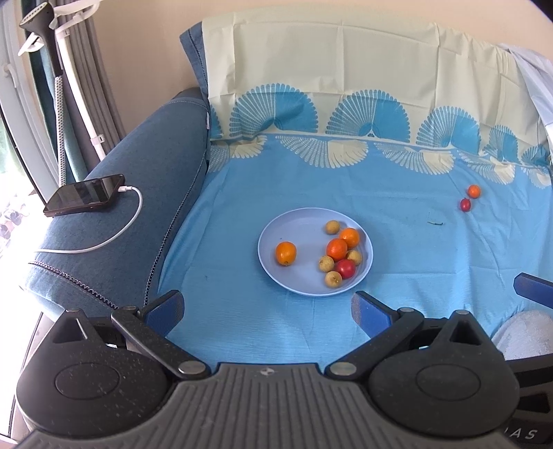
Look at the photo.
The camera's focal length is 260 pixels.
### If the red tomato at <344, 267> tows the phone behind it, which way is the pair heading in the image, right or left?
right

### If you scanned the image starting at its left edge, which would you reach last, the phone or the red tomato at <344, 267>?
the red tomato

